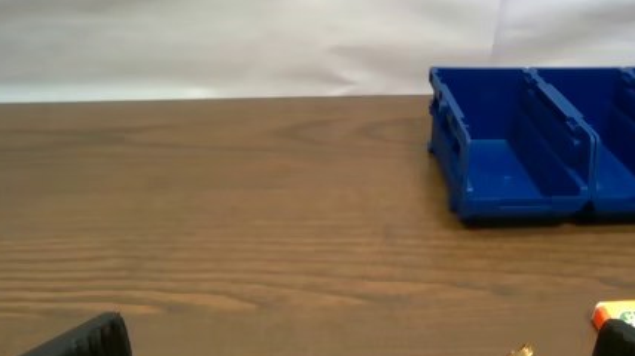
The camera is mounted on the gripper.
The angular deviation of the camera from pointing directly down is 57°.
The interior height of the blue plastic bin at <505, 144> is 8.0cm.
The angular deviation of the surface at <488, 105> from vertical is 0°.
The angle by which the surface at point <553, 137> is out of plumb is 0°.
